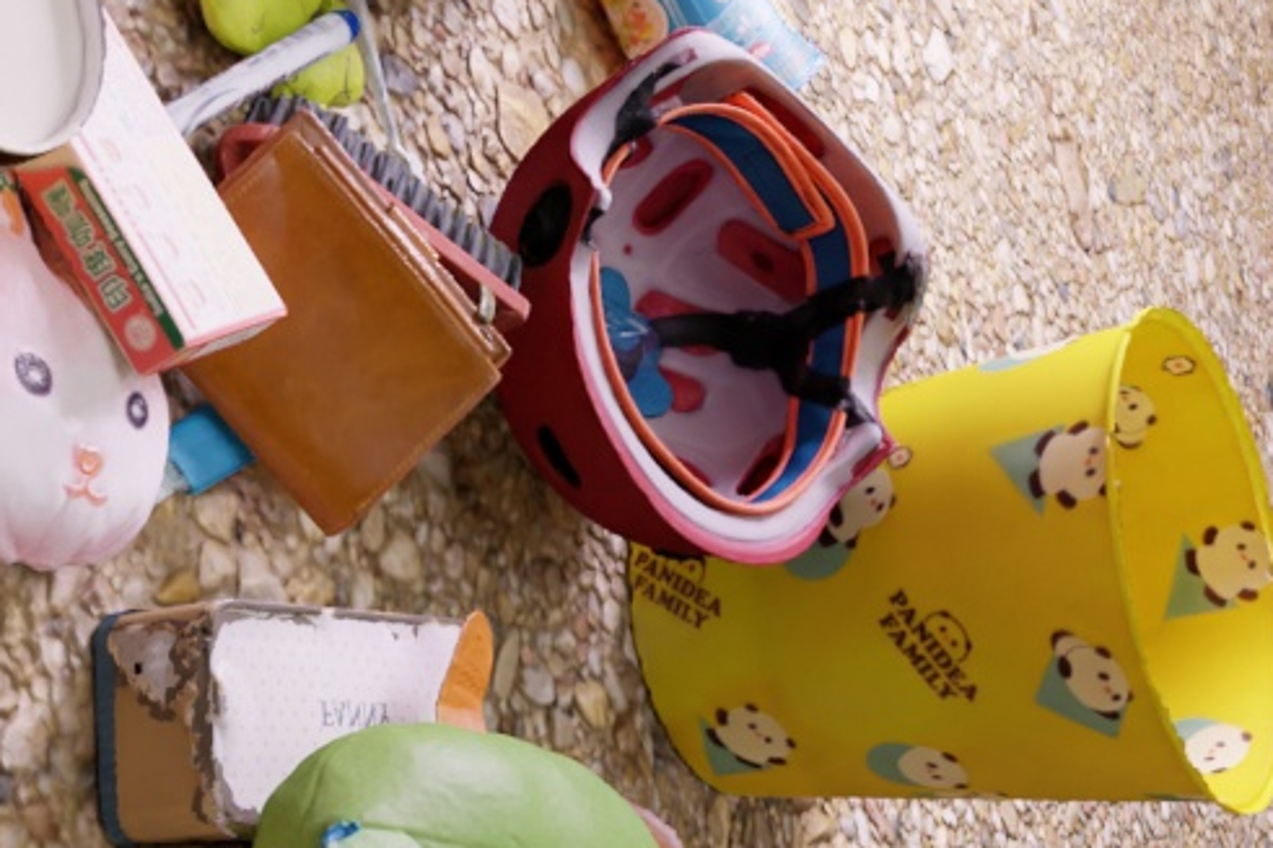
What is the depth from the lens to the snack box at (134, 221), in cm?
84.2
